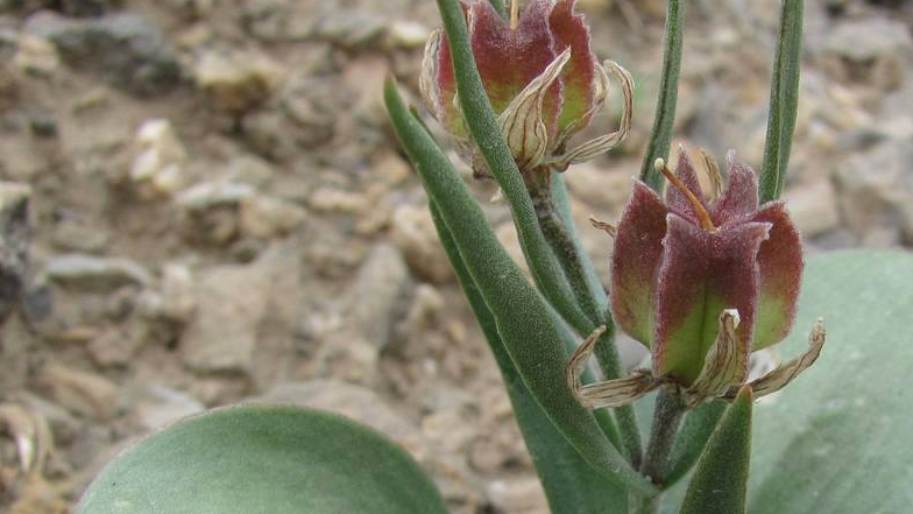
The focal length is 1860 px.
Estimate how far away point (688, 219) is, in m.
0.155
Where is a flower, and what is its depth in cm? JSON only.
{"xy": [701, 286], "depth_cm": 15.6}
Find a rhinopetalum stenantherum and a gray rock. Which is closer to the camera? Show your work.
Rhinopetalum stenantherum: pixel (639, 471), depth ≈ 17.9 cm
Gray rock: pixel (114, 49), depth ≈ 28.8 cm
Compare the depths: 17.9 < 28.8
Closer to the camera: rhinopetalum stenantherum
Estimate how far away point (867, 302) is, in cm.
21.6
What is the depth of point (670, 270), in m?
0.155
